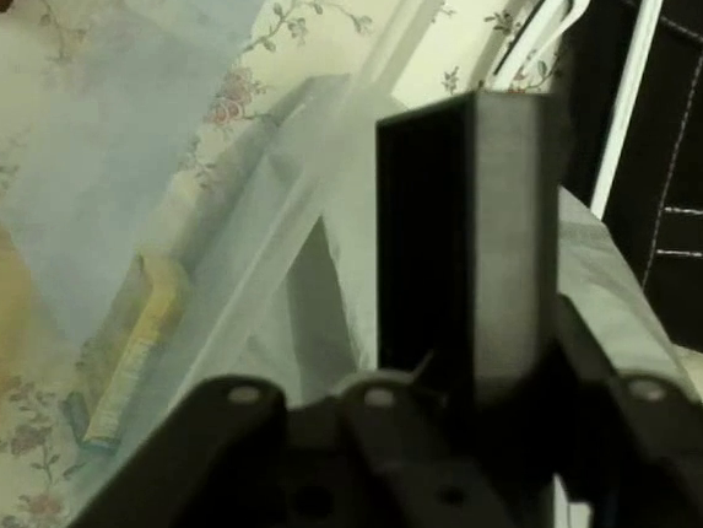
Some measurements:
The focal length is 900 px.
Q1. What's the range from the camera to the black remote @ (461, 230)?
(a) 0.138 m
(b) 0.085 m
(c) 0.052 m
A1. a

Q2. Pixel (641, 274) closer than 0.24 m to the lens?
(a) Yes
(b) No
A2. b

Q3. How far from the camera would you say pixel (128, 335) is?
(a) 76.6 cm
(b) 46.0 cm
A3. b

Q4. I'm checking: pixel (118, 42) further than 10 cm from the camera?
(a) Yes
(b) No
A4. a

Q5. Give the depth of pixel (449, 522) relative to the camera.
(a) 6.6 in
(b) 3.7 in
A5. b

